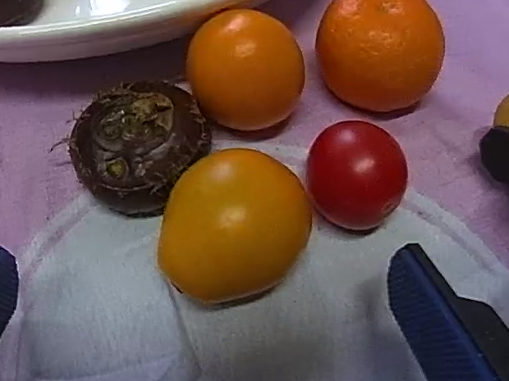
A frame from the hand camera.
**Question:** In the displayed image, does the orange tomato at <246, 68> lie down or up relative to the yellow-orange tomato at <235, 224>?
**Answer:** Up

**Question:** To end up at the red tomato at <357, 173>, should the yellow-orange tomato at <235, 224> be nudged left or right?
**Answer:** Right

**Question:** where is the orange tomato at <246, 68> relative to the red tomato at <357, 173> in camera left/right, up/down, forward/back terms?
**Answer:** 0.029 m left; 0.030 m up; 0.017 m forward

